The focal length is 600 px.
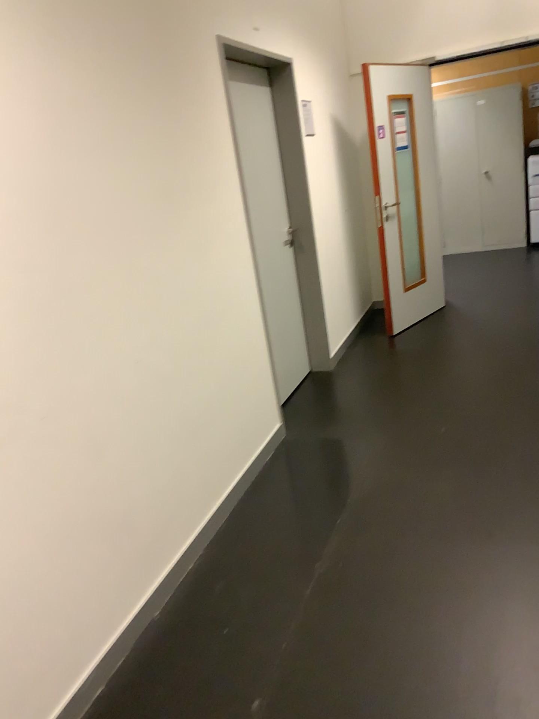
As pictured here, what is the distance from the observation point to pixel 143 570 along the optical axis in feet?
6.84

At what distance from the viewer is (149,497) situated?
2.12 metres

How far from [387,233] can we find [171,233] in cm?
264

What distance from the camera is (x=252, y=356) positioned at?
3.08 meters

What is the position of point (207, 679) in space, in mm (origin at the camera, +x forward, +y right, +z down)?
(1777, -180, 977)

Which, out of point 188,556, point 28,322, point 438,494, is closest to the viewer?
point 28,322

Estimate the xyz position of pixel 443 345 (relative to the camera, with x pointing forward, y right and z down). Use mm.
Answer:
(4391, 1291, -45)

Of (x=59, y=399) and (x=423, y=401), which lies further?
(x=423, y=401)

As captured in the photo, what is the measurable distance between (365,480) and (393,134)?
2963 mm

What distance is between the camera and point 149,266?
7.13 feet

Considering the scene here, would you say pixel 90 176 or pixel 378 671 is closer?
pixel 378 671

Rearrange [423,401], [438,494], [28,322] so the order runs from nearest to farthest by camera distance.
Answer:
[28,322], [438,494], [423,401]

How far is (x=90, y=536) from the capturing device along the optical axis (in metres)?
1.82

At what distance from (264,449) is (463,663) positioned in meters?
1.59

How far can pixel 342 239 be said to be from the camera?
4.76m

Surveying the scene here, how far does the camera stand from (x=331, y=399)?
3.77 meters

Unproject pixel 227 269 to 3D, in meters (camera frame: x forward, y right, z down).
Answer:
(2.80, -0.19, -0.38)

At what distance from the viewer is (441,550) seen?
85.4 inches

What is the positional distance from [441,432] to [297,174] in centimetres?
192

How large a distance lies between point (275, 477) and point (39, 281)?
1598mm

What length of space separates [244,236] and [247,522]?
139cm

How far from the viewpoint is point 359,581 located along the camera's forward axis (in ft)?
6.81
